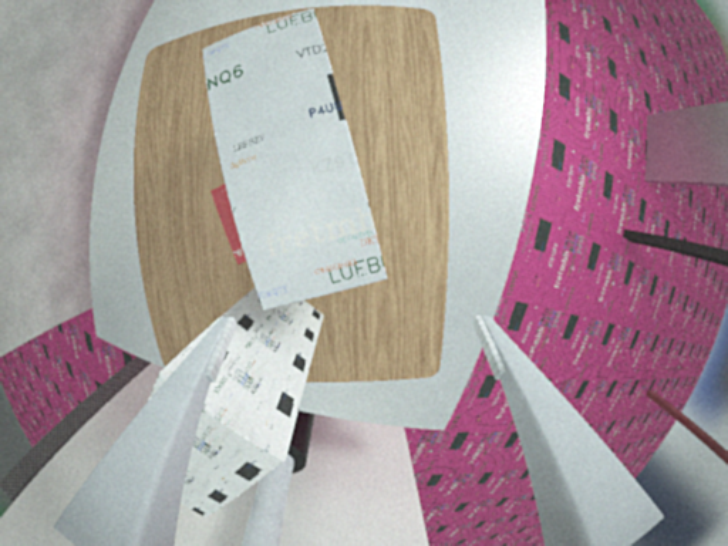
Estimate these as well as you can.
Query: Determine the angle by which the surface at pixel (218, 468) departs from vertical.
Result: 90 degrees.
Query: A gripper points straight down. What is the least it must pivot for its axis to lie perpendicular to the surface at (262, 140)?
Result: 0 degrees.
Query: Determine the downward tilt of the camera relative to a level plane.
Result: 77 degrees.
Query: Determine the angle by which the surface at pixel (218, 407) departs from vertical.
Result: 1 degree.
